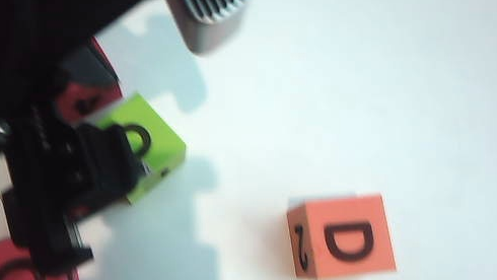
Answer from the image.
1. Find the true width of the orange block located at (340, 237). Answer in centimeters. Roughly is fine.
I'd put it at 7 cm.
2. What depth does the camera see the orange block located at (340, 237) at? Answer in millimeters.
Roughly 293 mm.
